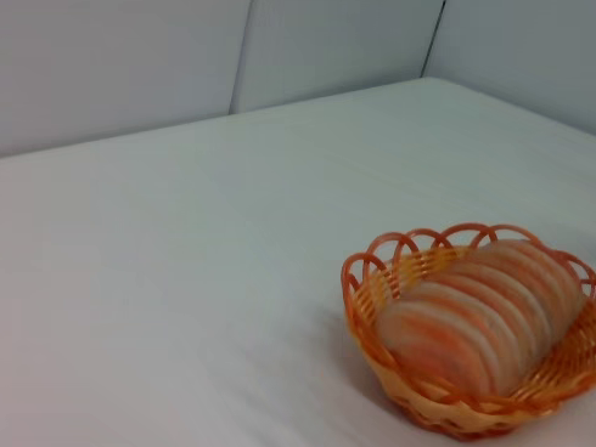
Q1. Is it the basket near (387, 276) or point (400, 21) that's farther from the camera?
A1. point (400, 21)

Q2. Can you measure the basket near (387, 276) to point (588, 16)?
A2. about 22in

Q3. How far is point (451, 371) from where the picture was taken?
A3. about 12in

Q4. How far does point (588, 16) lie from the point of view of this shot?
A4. about 31in

